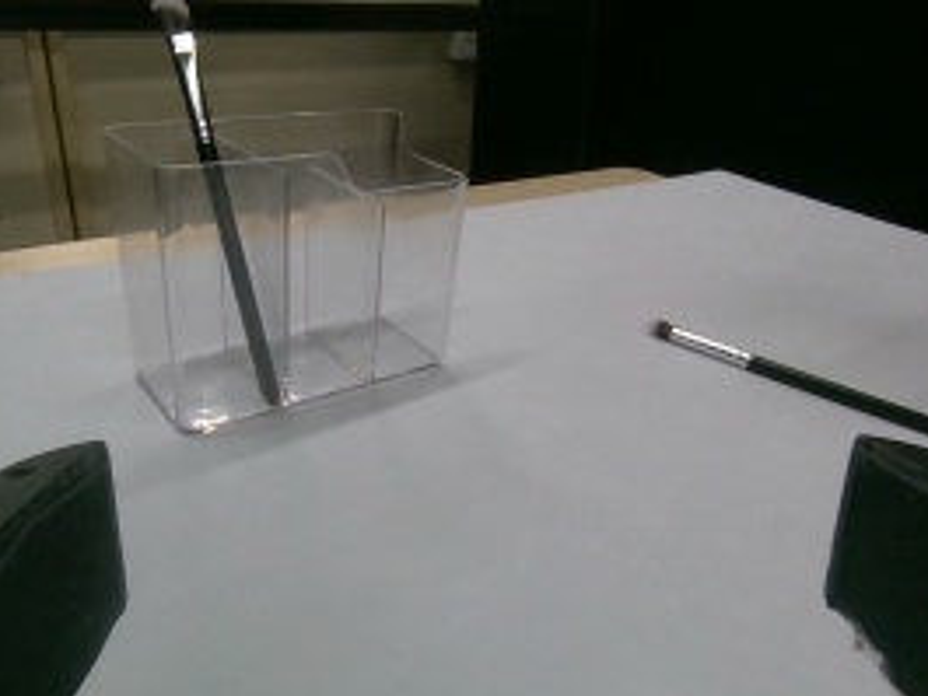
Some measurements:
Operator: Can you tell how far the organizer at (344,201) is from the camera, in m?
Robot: Approximately 0.272 m.
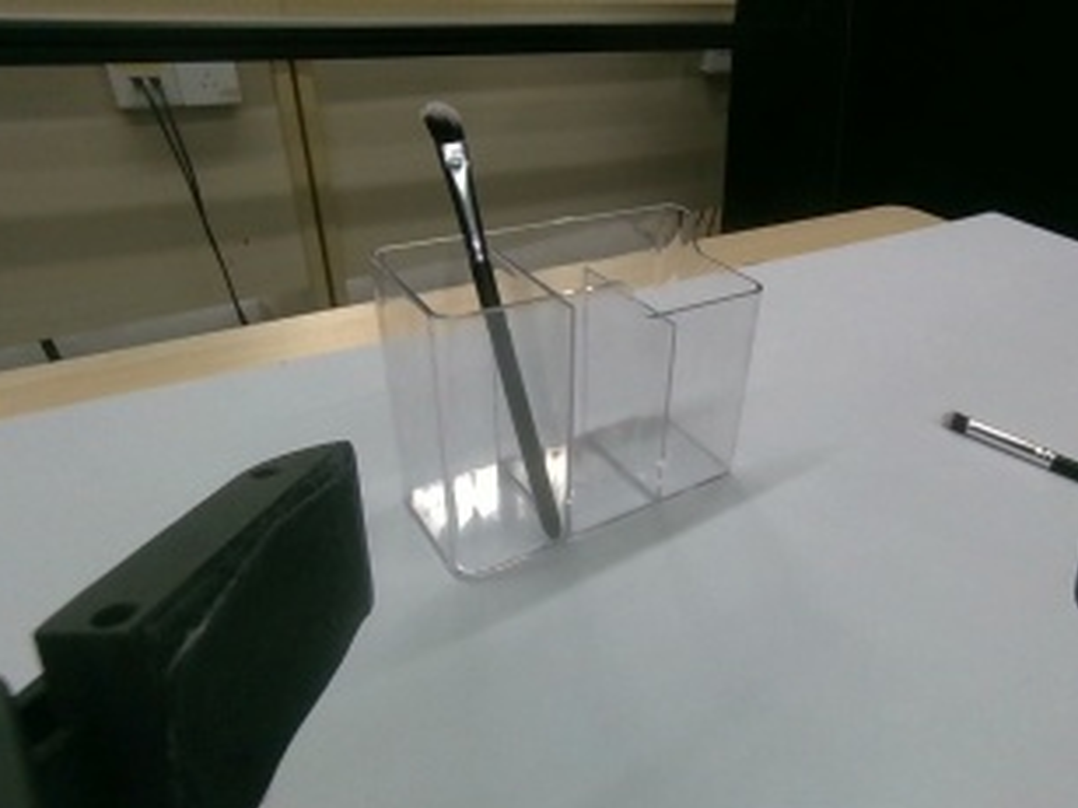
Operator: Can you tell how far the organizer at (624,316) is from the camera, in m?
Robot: Approximately 0.244 m.
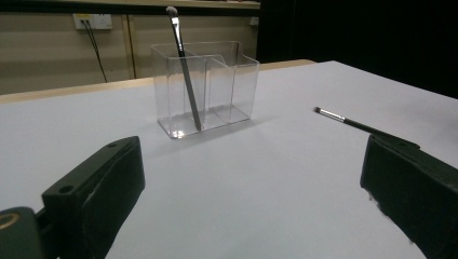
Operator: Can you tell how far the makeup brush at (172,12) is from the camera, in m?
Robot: Approximately 0.283 m.
